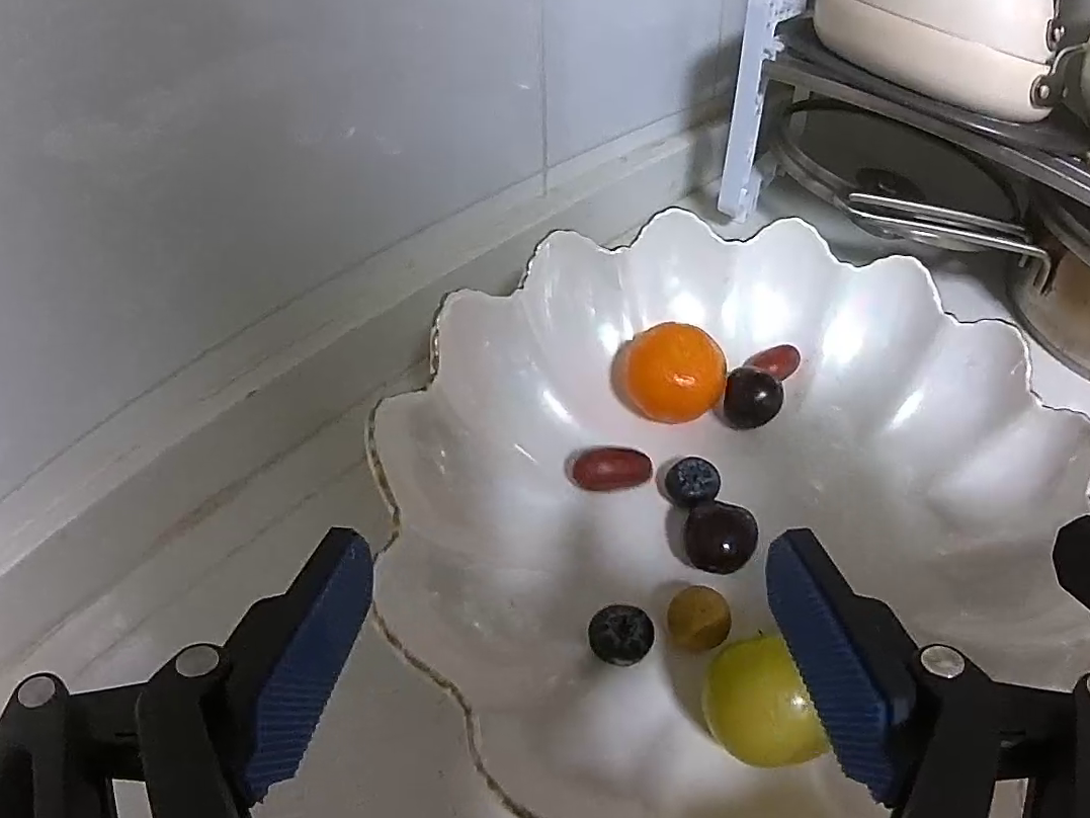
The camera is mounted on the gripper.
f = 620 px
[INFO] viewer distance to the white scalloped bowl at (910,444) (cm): 26
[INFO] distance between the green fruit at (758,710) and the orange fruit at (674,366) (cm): 15
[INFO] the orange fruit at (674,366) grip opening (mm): 45
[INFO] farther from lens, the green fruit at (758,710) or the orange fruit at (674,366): orange fruit
